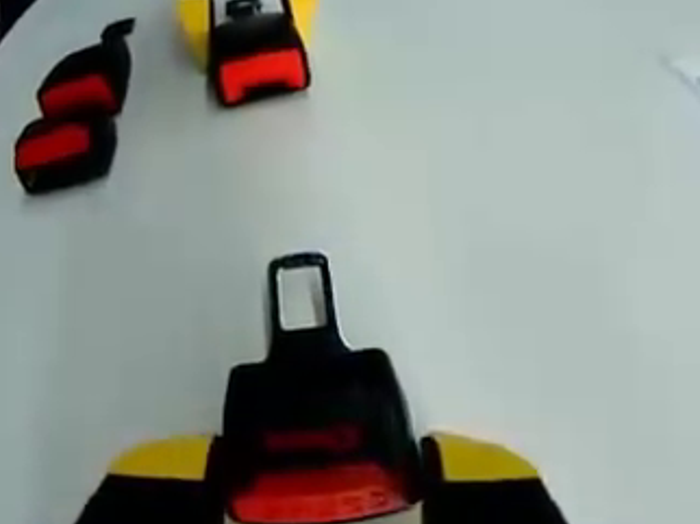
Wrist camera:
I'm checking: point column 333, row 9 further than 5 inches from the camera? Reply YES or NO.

YES

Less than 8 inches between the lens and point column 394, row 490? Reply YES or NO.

YES

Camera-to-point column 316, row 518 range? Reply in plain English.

The distance from the camera to point column 316, row 518 is 4.0 inches.

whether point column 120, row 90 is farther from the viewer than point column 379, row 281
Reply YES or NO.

YES

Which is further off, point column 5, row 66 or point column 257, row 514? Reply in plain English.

Measured from the camera, the farther of point column 5, row 66 and point column 257, row 514 is point column 5, row 66.

